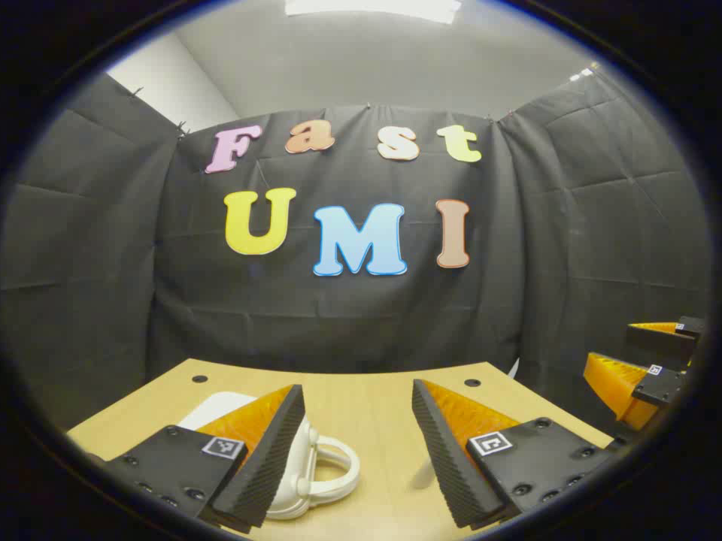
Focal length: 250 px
- Tell me the distance between the camera and the spot at pixel (x=306, y=288). Give it in centimetres.
= 106
- Is the spot at pixel (x=180, y=129) at a shallower depth than the spot at pixel (x=367, y=422)?
= No
- Estimate how far from the lens the spot at pixel (x=301, y=306) is. Give it in centimetres.
= 105
- The spot at pixel (x=301, y=306) is how far from the spot at pixel (x=198, y=379), in centimetres?
= 59
- What's the distance to the spot at pixel (x=198, y=379) from the camera position, in centimetres?
= 66
- Estimate how far from the lens the spot at pixel (x=444, y=225) is. Give it in centimetres.
= 110
- The spot at pixel (x=435, y=277) — depth, in centimetres?
= 108
